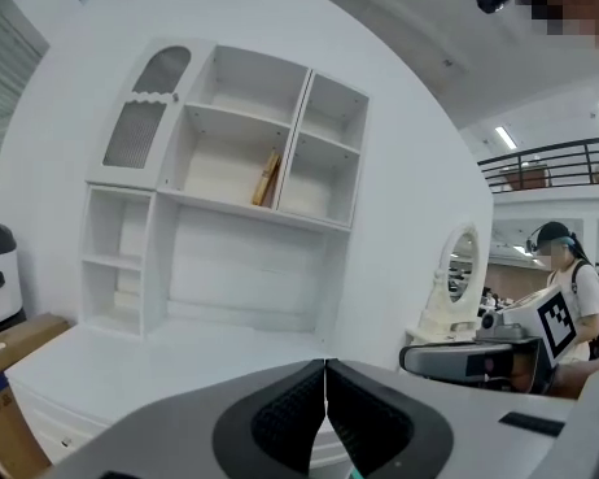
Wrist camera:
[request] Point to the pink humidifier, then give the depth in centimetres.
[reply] I can't find the pink humidifier in this picture.
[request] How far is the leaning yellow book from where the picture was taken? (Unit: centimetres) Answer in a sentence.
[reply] It's roughly 74.9 cm from the lens.
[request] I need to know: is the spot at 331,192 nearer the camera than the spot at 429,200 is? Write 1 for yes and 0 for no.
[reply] 1
